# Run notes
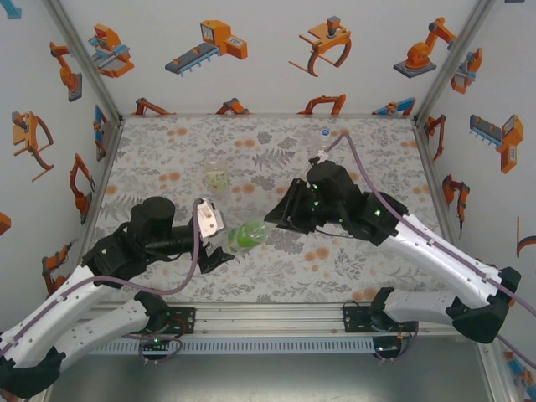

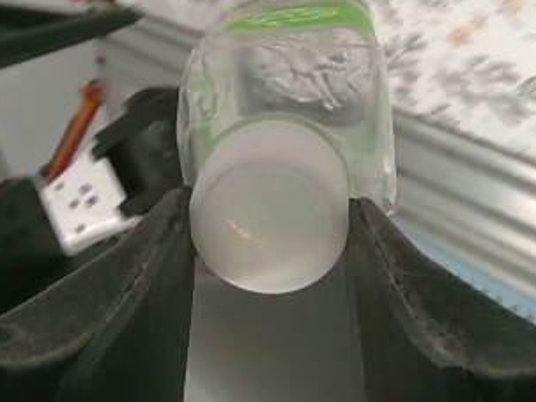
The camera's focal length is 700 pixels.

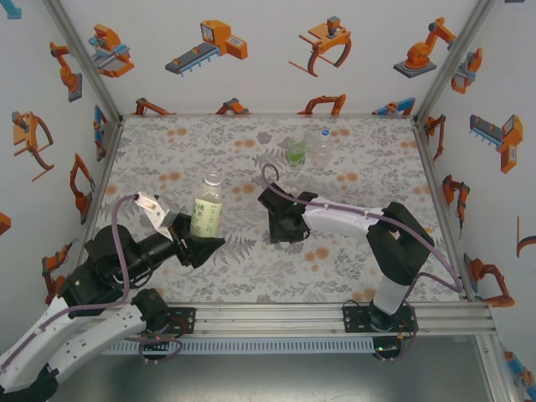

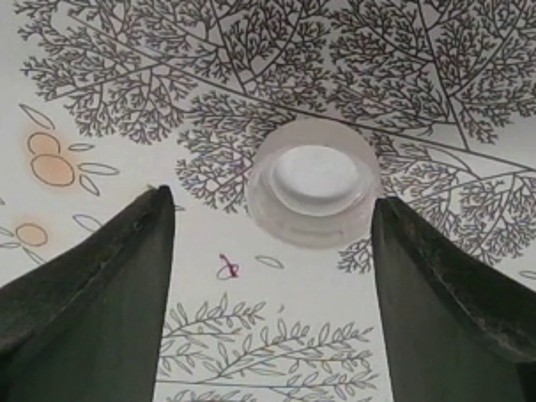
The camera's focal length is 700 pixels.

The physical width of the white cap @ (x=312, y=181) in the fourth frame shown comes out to 3.1 centimetres.
